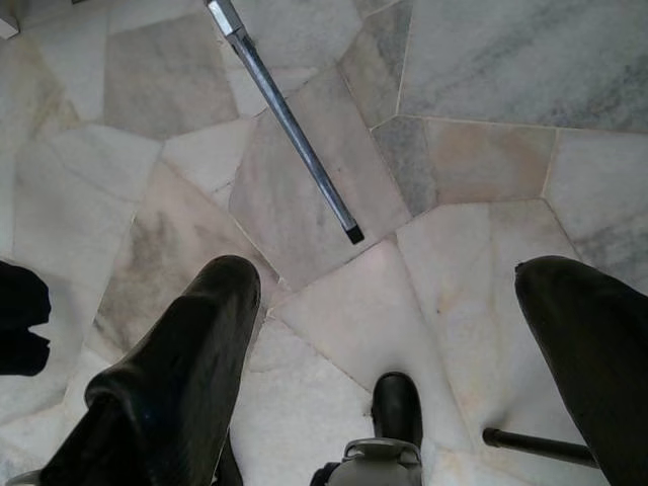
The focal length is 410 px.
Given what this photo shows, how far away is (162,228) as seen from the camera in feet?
2.478

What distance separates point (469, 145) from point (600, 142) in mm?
195

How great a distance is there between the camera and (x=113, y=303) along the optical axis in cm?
75.1

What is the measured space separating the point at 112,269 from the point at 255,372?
33.9 centimetres

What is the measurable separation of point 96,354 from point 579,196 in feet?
2.835

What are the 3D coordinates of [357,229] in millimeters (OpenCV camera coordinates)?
(53, -15, 659)

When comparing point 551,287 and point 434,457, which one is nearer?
point 551,287

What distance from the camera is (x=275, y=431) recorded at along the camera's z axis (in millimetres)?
652

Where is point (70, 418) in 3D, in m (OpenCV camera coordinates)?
(-0.460, 0.325, 0.732)

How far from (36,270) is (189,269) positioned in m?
0.335

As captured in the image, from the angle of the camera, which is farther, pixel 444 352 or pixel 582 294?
pixel 444 352

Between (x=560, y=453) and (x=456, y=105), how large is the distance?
51.8 cm

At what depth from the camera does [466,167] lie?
663mm

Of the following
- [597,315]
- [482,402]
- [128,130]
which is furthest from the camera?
[128,130]

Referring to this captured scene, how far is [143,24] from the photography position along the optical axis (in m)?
0.849

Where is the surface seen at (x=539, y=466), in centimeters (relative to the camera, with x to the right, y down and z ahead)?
(30.3, 32.2, 57.3)

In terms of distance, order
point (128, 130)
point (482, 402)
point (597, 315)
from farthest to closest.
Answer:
point (128, 130) > point (482, 402) > point (597, 315)

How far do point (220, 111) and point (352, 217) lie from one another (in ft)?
1.084

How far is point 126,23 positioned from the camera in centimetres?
85.9

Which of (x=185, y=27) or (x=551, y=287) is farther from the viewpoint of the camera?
(x=185, y=27)

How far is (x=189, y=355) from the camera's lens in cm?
6.4

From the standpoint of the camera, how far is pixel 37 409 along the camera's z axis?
2.455 feet

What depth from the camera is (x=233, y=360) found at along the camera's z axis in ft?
0.273
